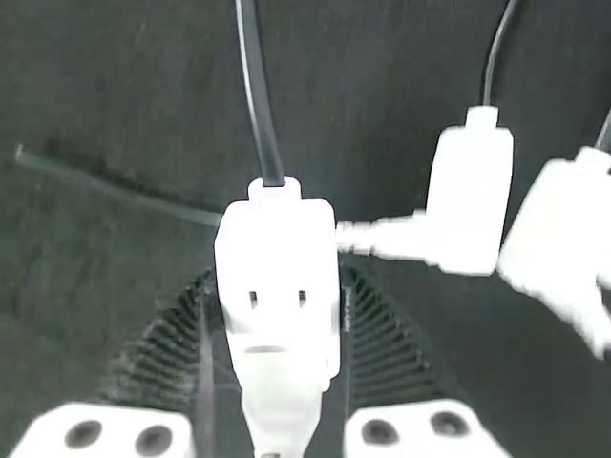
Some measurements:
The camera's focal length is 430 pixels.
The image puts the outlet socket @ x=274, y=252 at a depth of 10.5 centimeters.
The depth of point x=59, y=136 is 17.4 centimeters.
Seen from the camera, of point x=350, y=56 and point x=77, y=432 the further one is point x=350, y=56.
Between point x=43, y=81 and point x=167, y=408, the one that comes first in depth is point x=167, y=408.
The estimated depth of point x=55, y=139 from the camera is 17.4 centimeters.
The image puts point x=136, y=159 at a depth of 17.6 centimeters.
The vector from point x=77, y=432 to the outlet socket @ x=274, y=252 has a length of 5.3 centimeters.
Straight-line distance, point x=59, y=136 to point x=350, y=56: 11.9 centimeters.
